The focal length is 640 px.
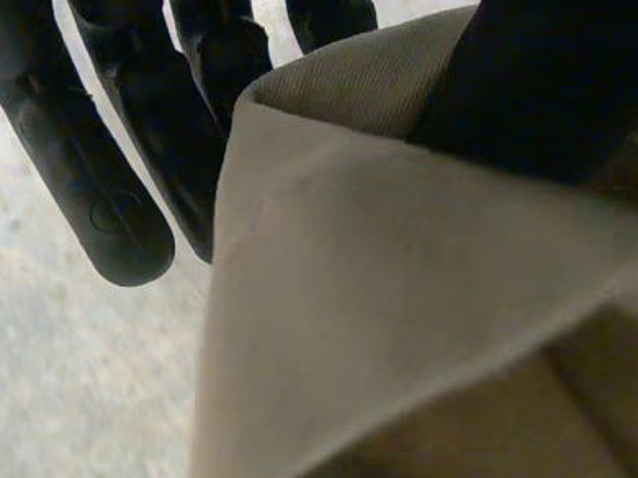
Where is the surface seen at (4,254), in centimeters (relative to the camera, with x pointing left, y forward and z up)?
(33.0, 66.1, -1.7)

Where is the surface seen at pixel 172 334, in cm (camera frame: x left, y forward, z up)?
(16.3, 70.5, -10.7)

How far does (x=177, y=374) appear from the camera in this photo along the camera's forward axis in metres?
0.698

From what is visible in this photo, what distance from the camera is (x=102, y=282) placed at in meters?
0.690

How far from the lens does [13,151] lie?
0.689m

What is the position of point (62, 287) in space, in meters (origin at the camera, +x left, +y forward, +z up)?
(0.273, 0.674, -0.052)

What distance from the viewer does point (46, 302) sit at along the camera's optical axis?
666 millimetres

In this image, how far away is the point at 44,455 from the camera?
2.074 feet

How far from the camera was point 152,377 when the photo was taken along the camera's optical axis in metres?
0.687

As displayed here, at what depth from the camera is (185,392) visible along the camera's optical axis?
0.697 m

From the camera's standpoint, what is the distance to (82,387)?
0.660 m

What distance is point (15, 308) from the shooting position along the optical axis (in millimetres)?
653
